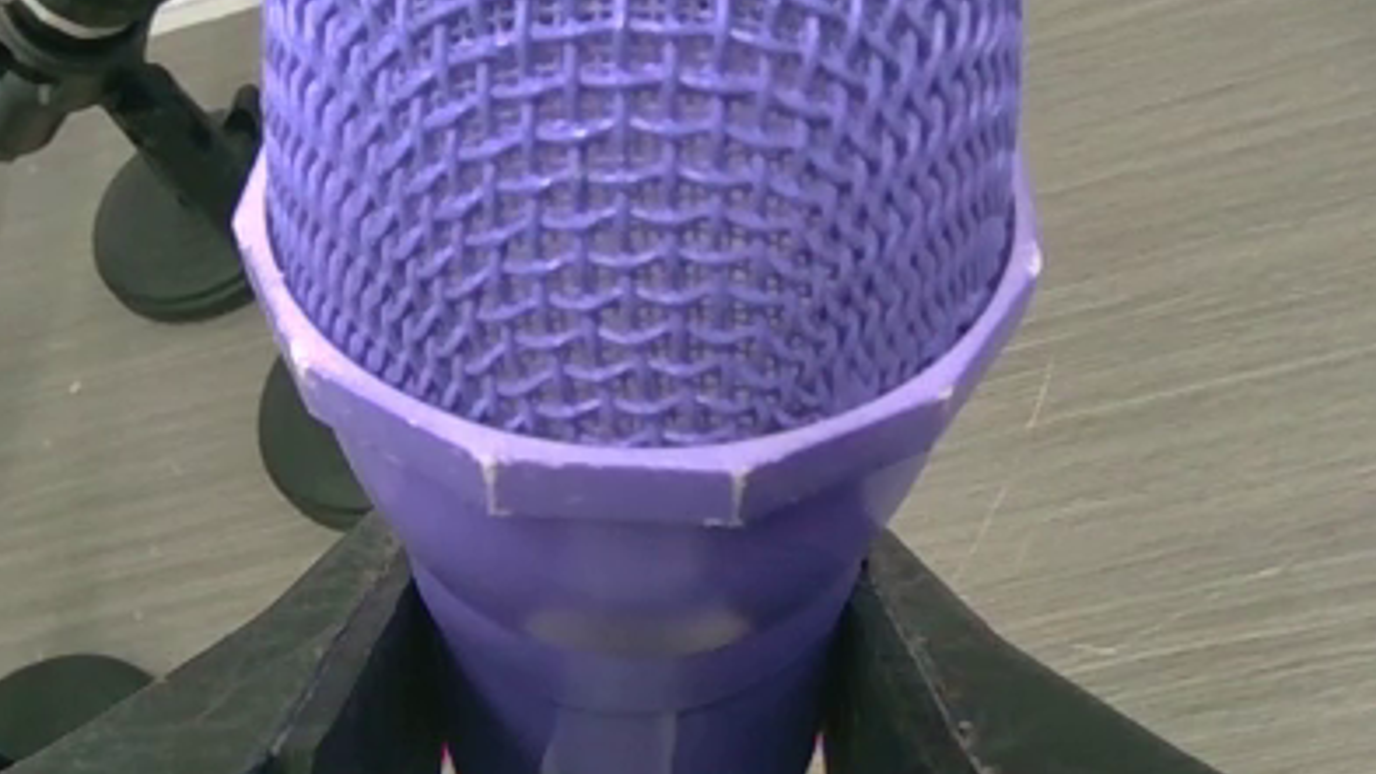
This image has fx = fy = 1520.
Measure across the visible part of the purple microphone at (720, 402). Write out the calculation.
True size ≈ 3.7 cm
Opposite edges: (331, 424), (967, 389)
Apparent size = √((967 - 331)² + (424 - 389)²) = 637 px
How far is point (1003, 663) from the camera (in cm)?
10.2
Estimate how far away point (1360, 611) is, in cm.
46.4
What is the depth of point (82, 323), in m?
0.67
